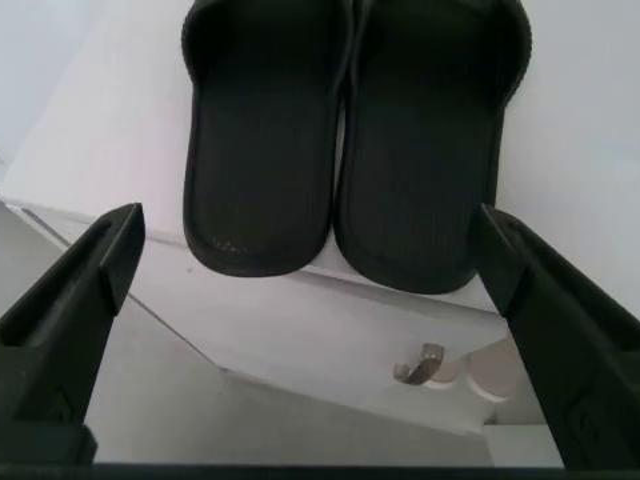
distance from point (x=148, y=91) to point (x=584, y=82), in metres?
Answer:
approx 0.282 metres
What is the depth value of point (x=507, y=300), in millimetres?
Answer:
Approximately 115 millimetres.
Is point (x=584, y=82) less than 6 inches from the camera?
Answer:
No.
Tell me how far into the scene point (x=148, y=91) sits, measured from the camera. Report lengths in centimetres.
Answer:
26.5 centimetres from the camera.
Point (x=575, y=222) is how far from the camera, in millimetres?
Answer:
The depth is 253 millimetres.
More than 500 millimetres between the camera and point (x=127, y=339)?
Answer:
Yes.
